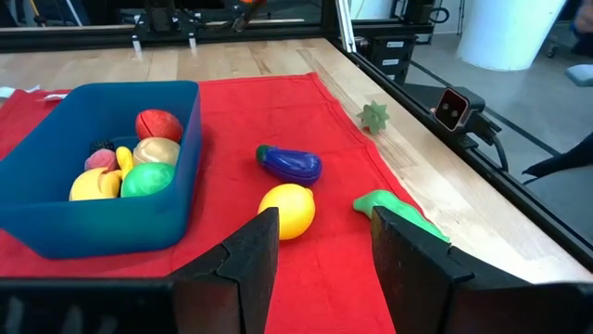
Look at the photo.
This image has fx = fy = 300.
Question: which way from the green round fruit seen at (149,177) are the jaws in the image, right or left?
Answer: right

Question: In the wrist camera image, does the toy need to be moved right or left to be at the green round fruit seen at (149,177)?
Answer: left

Question: Is it true that advancing the gripper 0.21 metres would make its fingertips overshoot the green round fruit seen at (149,177)? (yes/no)
Answer: yes

